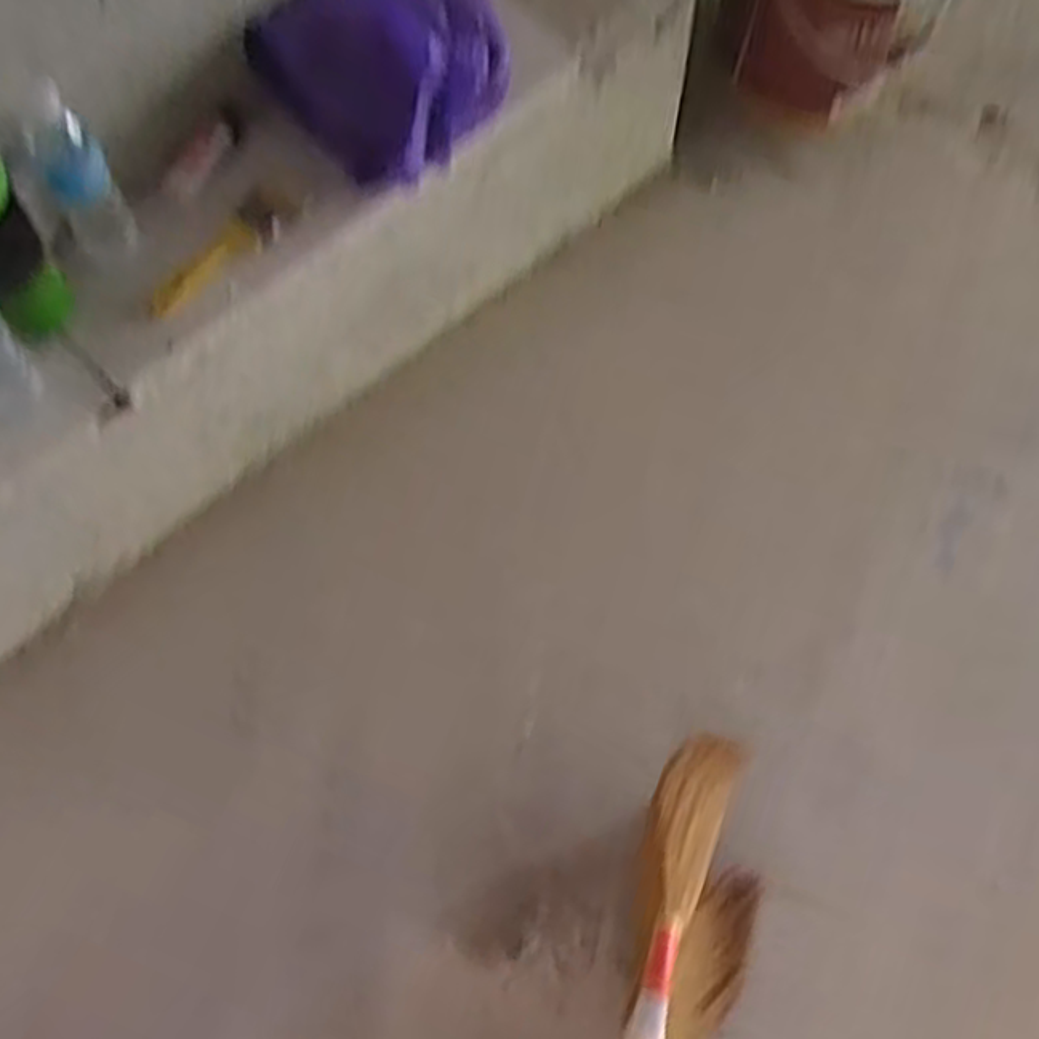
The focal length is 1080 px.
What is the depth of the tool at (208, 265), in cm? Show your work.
Edges: (159, 319), (275, 204)
True size across the line of sight: about 15.4 cm
Apparent size = sqrt((275 - 159)^2 + (319 - 204)^2) = 163 px
Depth = focal length * true size / apparent size = 1080 * 15.4 / 163 = 102.0 cm
